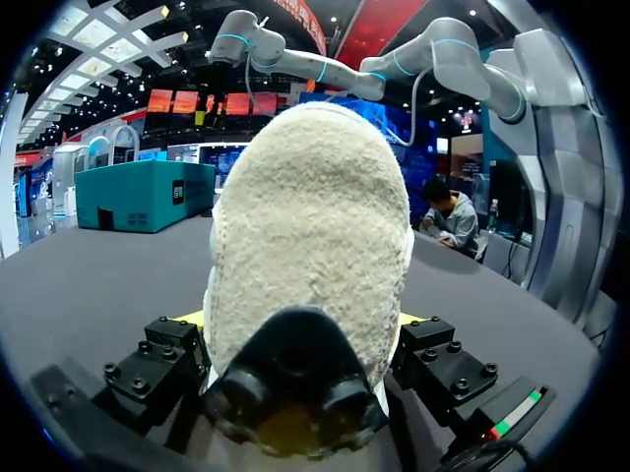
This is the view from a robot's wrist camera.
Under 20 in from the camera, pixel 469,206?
No
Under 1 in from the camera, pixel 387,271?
No
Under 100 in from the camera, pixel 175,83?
No
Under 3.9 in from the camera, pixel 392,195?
Yes
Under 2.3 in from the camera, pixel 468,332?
No
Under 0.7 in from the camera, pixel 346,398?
No
